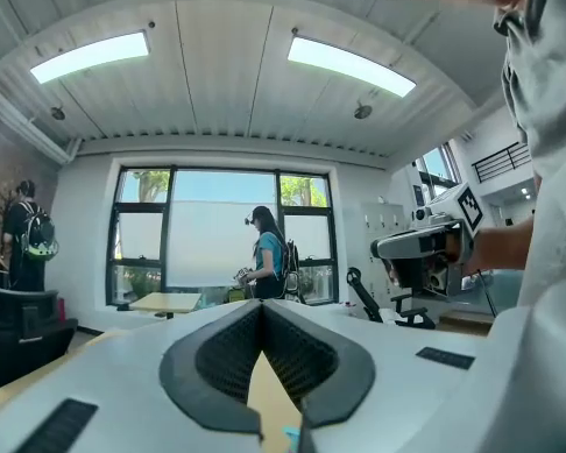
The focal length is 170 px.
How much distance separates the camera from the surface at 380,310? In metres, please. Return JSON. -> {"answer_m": 1.7}
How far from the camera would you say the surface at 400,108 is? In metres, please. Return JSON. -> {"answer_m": 1.9}
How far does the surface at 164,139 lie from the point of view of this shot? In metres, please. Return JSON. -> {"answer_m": 2.0}
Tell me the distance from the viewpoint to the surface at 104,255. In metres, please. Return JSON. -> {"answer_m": 1.8}
